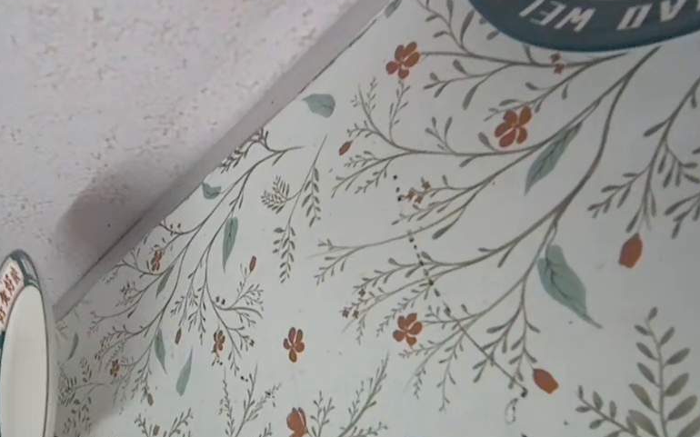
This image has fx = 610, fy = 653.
Q1. Looking at this photo, what's the depth of the spot at pixel column 580, row 161?
A1. 0.249 metres

Q2. For the spot at pixel column 202, row 418 and the spot at pixel column 402, row 334, how much farther from the camera is the first?
A2. 0.085 metres

Q3. Can you tell me which is farther away, the spot at pixel column 230, row 332 or the spot at pixel column 578, row 284?
A3. the spot at pixel column 230, row 332

Q4. The spot at pixel column 649, row 68 or the spot at pixel column 397, row 227, which one's closer?
A4. the spot at pixel column 649, row 68

Q5. Estimate how far the spot at pixel column 580, row 161 lies from the spot at pixel column 578, row 284 in the physical scene.
A5. 0.044 metres

